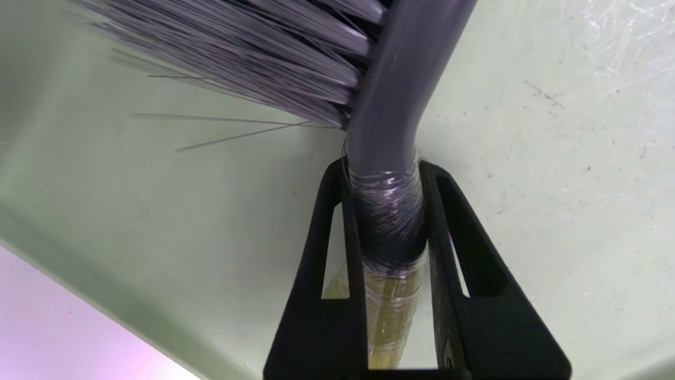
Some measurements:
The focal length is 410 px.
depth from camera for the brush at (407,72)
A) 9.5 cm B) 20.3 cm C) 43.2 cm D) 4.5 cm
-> A
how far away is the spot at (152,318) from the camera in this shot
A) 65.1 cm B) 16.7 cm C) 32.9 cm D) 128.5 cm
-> B
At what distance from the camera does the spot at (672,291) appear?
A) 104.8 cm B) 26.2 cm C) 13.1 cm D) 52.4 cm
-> C
